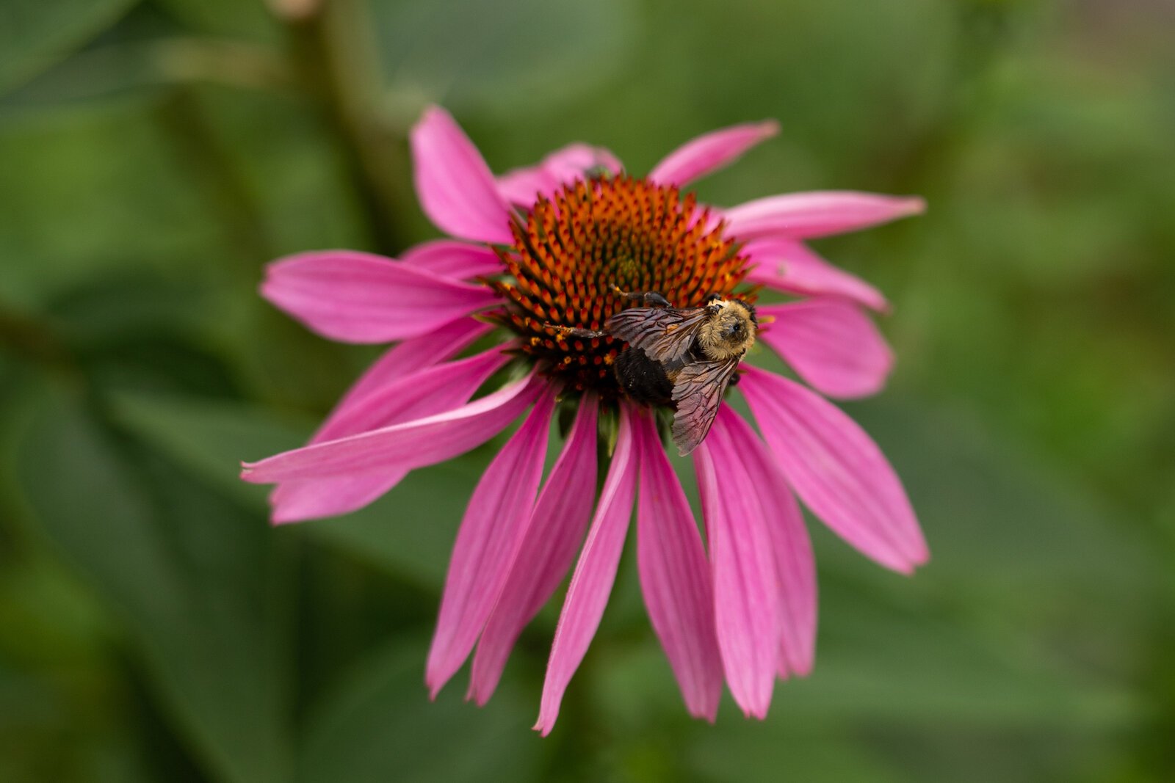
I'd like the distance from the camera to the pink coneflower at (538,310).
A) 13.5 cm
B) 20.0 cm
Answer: B
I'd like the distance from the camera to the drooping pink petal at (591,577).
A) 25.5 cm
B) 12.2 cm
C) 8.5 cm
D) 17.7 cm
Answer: D
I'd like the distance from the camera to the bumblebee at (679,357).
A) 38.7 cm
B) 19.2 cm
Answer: B
